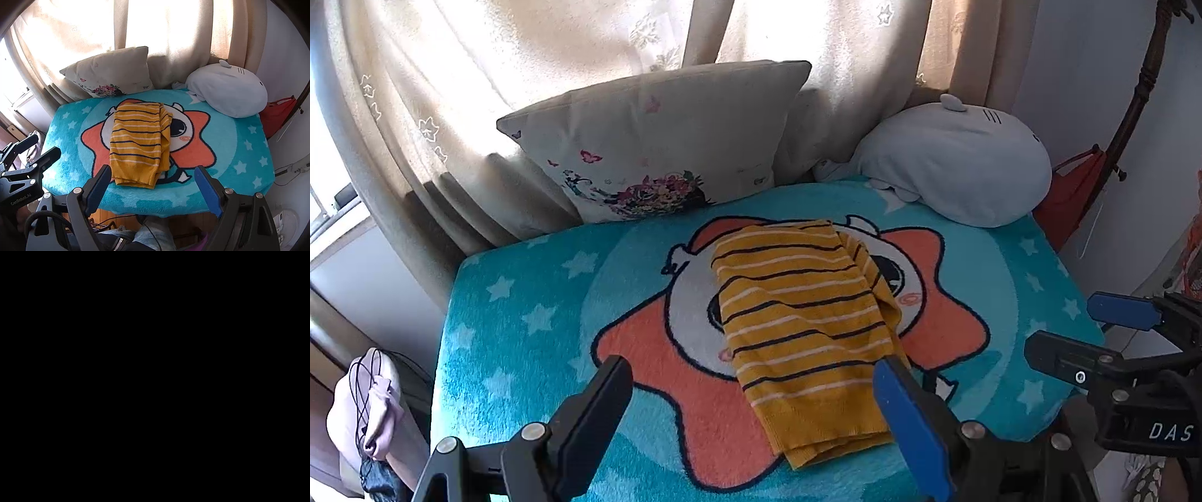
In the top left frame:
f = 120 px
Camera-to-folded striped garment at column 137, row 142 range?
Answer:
355 millimetres
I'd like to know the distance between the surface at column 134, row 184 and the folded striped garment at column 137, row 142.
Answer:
131 millimetres
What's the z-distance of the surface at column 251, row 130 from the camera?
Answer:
401 millimetres
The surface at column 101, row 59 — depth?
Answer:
309 millimetres
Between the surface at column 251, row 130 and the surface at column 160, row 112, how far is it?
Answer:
420 millimetres
